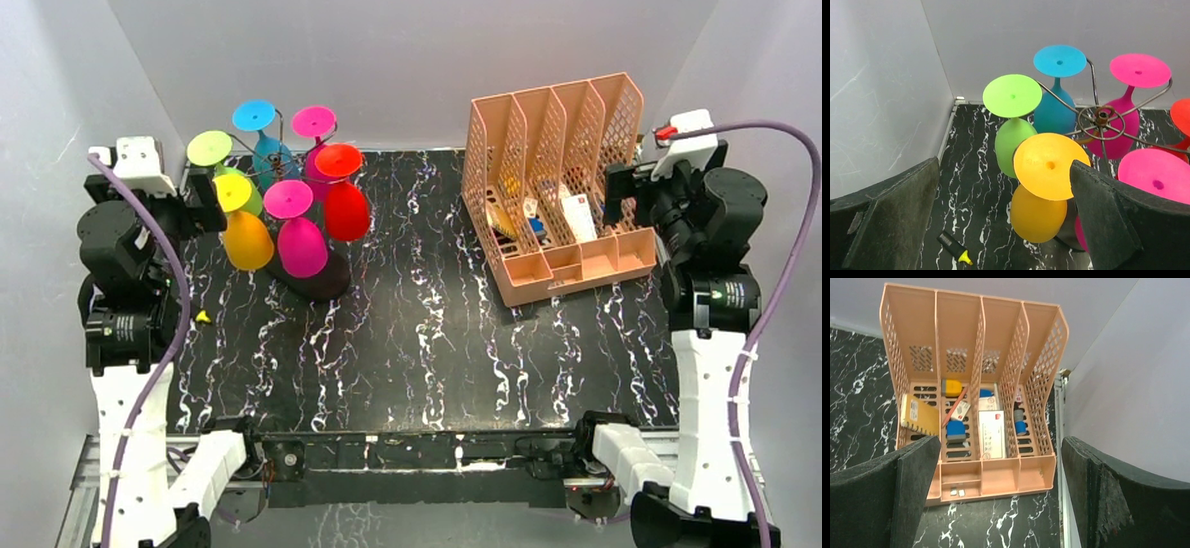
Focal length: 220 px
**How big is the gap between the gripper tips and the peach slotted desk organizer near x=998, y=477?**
~373 mm

